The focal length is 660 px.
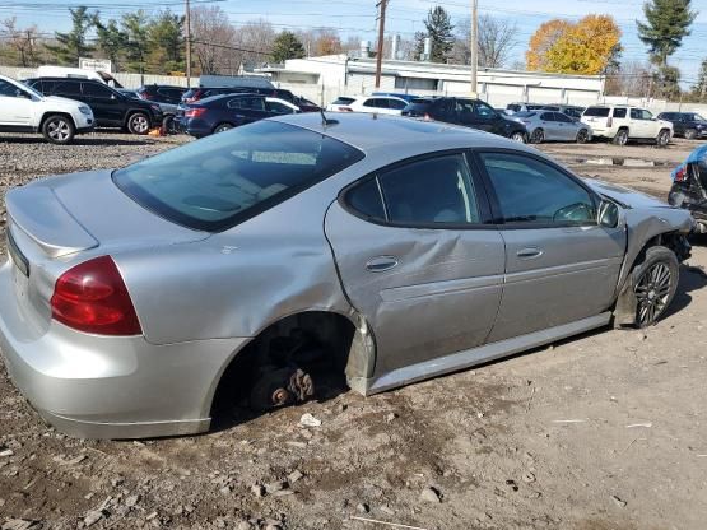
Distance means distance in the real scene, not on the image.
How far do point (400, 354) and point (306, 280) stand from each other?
2.62ft

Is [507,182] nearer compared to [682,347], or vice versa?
[507,182]

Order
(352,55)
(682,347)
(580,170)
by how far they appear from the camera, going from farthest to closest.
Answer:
(352,55) → (580,170) → (682,347)

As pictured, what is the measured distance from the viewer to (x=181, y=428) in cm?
299

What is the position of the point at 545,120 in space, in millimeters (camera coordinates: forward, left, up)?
(28991, -8338, 6267)

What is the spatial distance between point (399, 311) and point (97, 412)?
1544mm

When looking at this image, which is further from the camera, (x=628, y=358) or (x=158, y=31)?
(x=158, y=31)

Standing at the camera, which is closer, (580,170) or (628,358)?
(628,358)

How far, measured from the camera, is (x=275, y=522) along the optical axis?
2671 mm

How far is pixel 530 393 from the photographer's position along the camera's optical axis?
13.1 ft

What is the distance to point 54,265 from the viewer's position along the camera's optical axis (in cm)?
272

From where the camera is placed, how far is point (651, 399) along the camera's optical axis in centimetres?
405

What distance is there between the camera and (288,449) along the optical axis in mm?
3193

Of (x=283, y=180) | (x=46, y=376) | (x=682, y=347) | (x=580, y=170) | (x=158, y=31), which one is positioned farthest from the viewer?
(x=158, y=31)

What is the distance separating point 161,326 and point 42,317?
0.54 meters

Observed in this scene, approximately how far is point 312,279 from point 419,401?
1108mm

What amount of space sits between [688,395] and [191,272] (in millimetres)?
3176

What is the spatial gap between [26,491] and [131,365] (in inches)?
26.8

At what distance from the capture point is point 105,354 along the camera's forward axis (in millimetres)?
2697

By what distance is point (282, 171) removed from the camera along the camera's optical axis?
3.49 metres

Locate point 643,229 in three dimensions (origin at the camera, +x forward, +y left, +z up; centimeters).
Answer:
(492, -214, 26)

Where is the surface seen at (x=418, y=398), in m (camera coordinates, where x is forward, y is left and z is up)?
(3.80, -0.37, -0.76)

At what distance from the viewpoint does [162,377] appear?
9.23 ft
